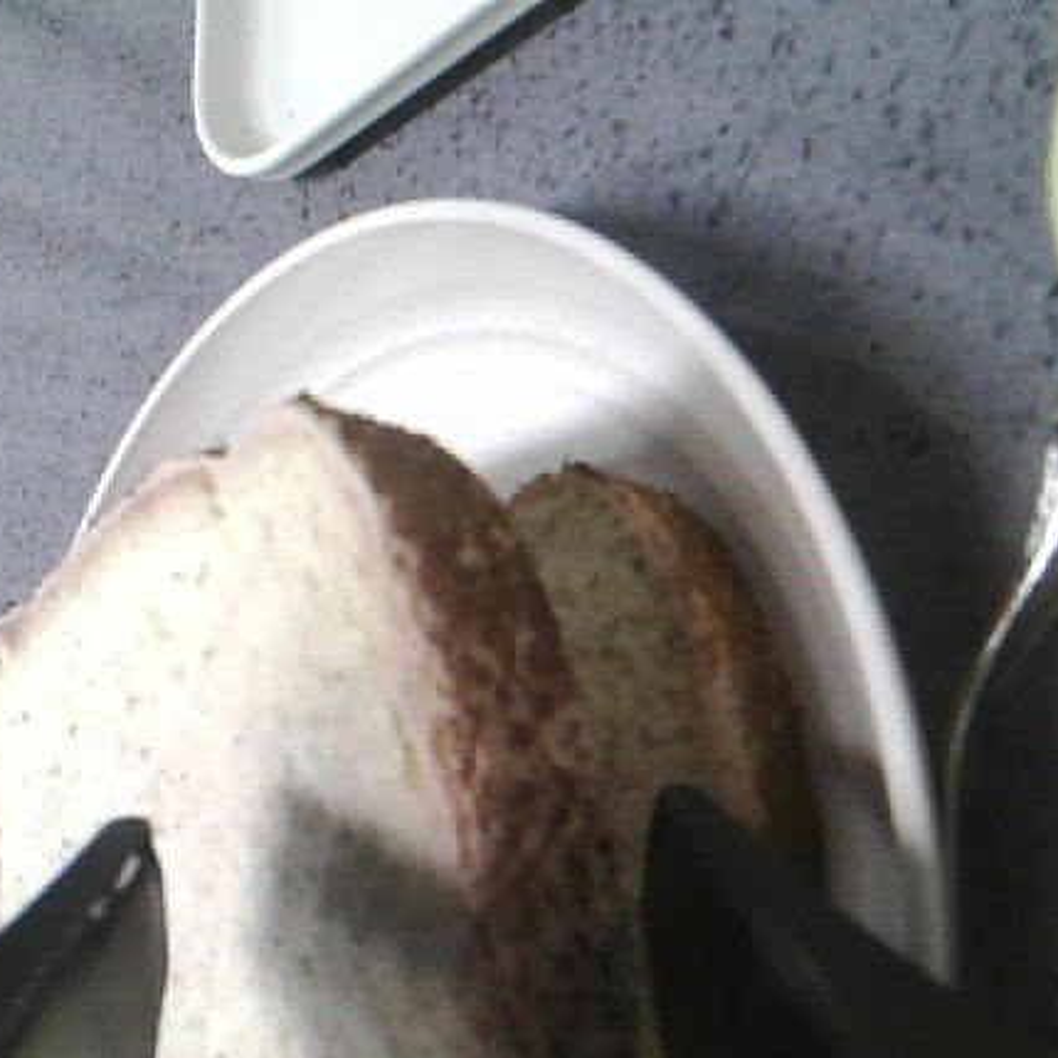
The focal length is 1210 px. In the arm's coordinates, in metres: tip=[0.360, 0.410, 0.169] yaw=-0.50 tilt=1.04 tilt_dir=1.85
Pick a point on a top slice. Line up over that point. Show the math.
Top slice: pixel (252, 743)
Where the gripper would land: (420, 897)
Error right in the image ≈ -0.017 m
Error up in the image ≈ 0.016 m
Image right, in the arm's axes = (cos(yaw), sin(yaw)) = (cos(-0.50), sin(-0.50)) = (0.878, -0.479)
Image up, in the arm's axes = (-sin(yaw), cos(yaw)) = (0.479, 0.878)
Move = error right · image right + error up · image up = -0.017 · (0.878, -0.479) + 0.016 · (0.479, 0.878) = (-0.007, 0.022) m
New position = tip + move = (0.360, 0.410) + (-0.007, 0.022) = (0.353, 0.432) m
Length of the move = √((-0.007)² + 0.022²) = 0.023 m
Lined up before the move (within 0.02 m)? 0.023 ≥ 0.02, so no
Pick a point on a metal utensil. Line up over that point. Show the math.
Metal utensil: pixel (1039, 546)
Where the gripper would land: (420, 897)
Error right in the image ≈ 0.045 m
Error up in the image ≈ 0.031 m
Image right, in the arm's axes = (cos(yaw), sin(yaw)) = (cos(-0.50), sin(-0.50)) = (0.878, -0.479)
Image up, in the arm's axes = (-sin(yaw), cos(yaw)) = (0.479, 0.878)
Move = error right · image right + error up · image up = 0.045 · (0.878, -0.479) + 0.031 · (0.479, 0.878) = (0.054, 0.006) m
New position = tip + move = (0.360, 0.410) + (0.054, 0.006) = (0.414, 0.416) m
Length of the move = √(0.054² + 0.006²) = 0.054 m
Lined up before the move (within 0.02 m)? 0.054 ≥ 0.02, so no
